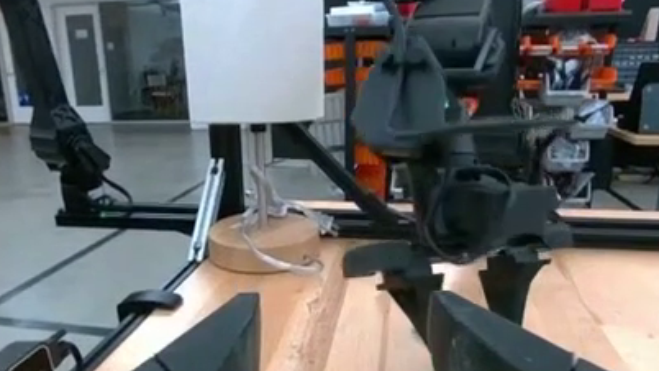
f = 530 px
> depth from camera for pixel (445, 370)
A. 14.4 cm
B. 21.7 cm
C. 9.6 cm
C. 9.6 cm
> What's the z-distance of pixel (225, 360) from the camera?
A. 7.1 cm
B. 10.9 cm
A. 7.1 cm
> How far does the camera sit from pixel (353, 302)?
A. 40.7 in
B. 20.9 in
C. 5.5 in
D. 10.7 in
B. 20.9 in
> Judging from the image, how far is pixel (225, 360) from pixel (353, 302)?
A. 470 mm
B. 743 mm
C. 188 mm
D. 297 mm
A. 470 mm
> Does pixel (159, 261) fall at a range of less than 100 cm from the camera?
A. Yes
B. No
B. No
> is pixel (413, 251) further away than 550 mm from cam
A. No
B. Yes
A. No
